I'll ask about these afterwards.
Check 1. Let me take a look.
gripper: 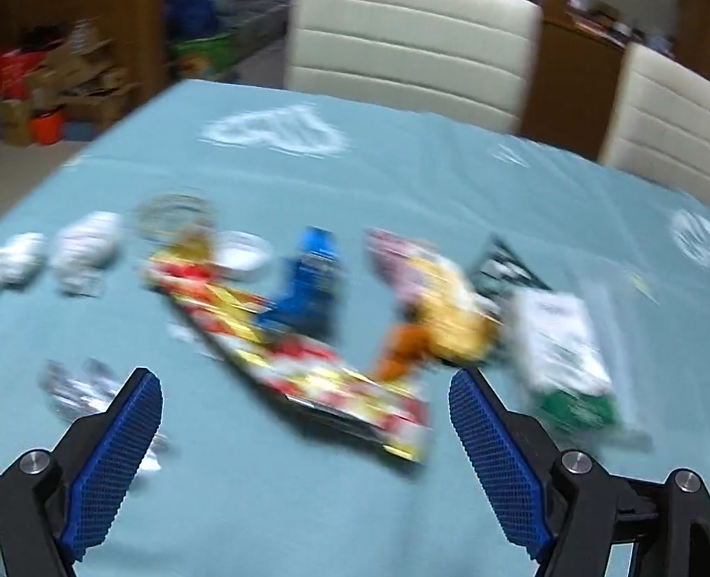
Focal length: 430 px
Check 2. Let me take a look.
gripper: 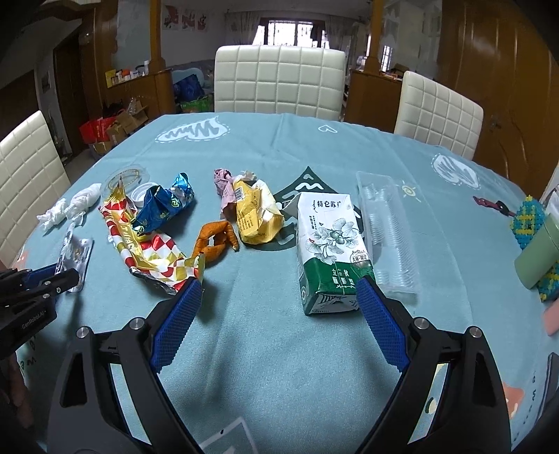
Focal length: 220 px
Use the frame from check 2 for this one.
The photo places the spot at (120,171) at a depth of 29.3 cm.
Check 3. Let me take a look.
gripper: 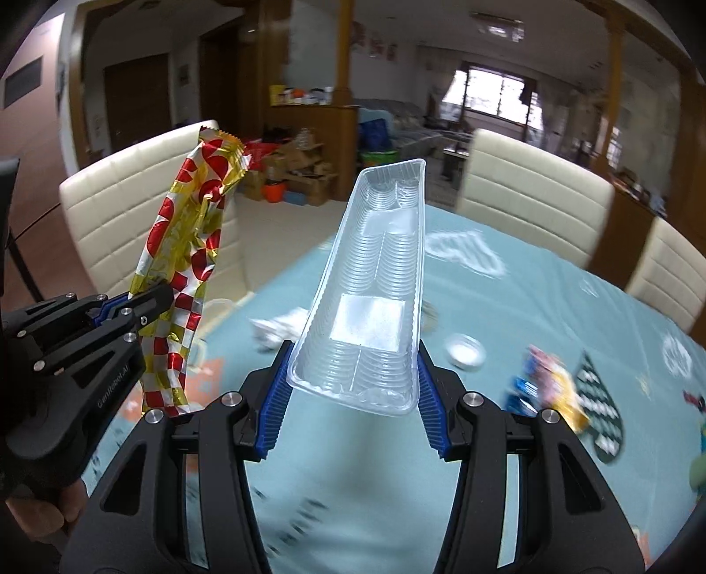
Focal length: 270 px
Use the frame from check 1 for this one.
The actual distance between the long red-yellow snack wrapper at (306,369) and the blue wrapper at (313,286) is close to 4.8 cm.
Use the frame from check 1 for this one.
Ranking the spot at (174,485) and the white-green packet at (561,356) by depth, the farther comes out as the white-green packet at (561,356).
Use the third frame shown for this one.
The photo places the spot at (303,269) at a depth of 38.7 cm.
